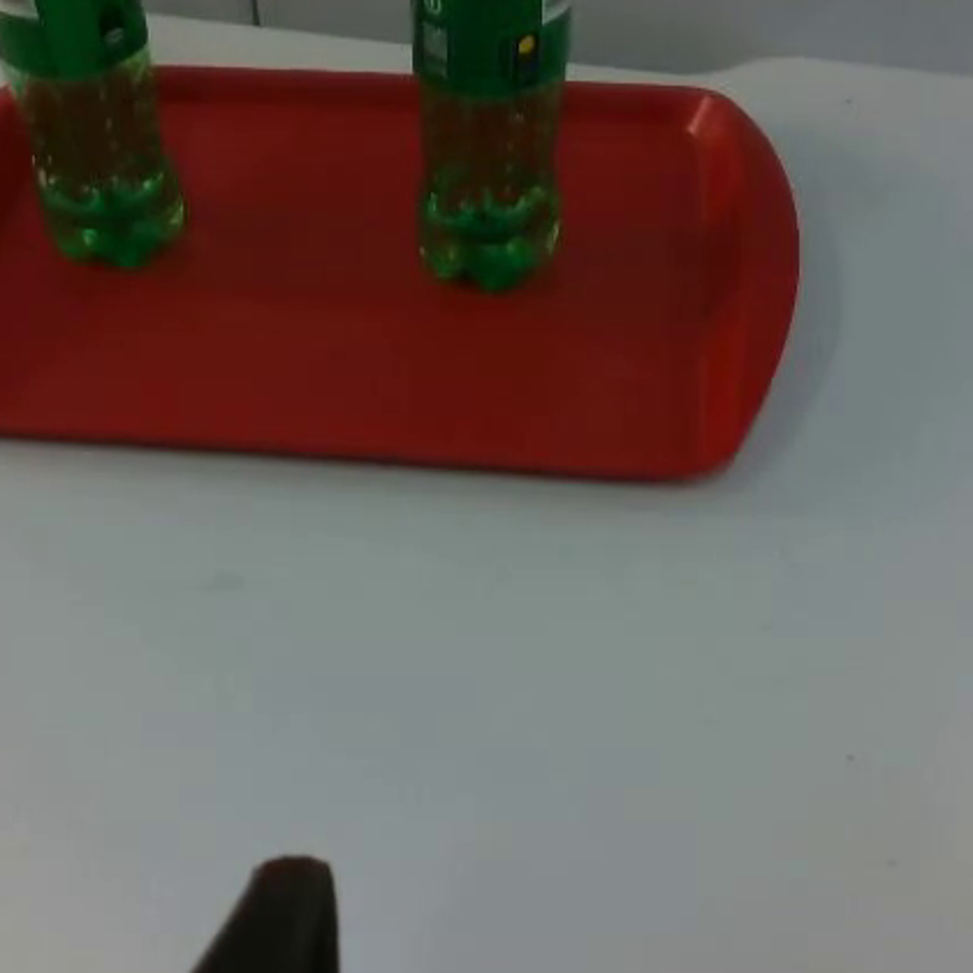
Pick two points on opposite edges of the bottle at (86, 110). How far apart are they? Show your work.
Physical span ≈ 5.3 cm
Edge pixels: (26, 125), (155, 93)
Span in pixels = √((155 − 26)² + (125 − 93)²) = 133 px
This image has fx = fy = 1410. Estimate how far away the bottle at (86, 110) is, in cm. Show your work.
Depth = focal length × physical span ÷ span in pixels = 1410 × 5.3 ÷ 133 = 56.2 cm
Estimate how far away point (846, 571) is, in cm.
50.0
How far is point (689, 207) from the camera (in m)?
0.64
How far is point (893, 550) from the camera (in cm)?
50.6
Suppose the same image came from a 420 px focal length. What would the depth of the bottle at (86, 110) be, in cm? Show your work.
Depth = focal length × physical span ÷ span in pixels = 420 × 5.3 ÷ 133 = 16.7 cm
